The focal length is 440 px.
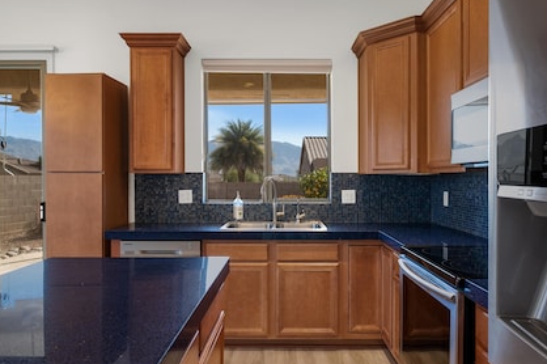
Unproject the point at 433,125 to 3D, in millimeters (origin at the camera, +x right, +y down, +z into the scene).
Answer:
(1059, -375, 2868)

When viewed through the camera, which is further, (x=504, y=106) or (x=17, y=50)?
(x=17, y=50)

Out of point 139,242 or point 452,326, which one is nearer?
point 452,326

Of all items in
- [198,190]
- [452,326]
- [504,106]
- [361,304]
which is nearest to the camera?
[504,106]

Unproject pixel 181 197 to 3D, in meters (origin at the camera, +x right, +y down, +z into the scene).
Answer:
(-0.77, 0.13, 3.69)

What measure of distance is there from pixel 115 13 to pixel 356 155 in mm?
2331

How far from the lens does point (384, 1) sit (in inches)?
143

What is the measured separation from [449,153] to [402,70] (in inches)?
32.6

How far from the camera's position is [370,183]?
3.66 meters

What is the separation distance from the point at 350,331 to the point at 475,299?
1741 mm

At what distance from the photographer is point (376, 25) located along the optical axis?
363 centimetres

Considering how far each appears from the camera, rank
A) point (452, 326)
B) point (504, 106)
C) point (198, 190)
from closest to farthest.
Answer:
point (504, 106) → point (452, 326) → point (198, 190)

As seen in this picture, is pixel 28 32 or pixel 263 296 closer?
pixel 263 296

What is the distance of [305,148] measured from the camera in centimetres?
382

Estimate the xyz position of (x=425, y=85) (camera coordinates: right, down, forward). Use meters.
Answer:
(1.06, -0.67, 3.03)

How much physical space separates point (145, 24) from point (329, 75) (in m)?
1.59

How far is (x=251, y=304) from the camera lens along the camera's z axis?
124 inches

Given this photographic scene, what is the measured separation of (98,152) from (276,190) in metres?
1.45

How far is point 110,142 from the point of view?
3.29 metres

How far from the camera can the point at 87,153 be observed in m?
3.17

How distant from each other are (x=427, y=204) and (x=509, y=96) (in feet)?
9.02

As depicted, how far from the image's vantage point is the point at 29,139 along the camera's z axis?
3.73 m

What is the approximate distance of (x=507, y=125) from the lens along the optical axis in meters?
1.01
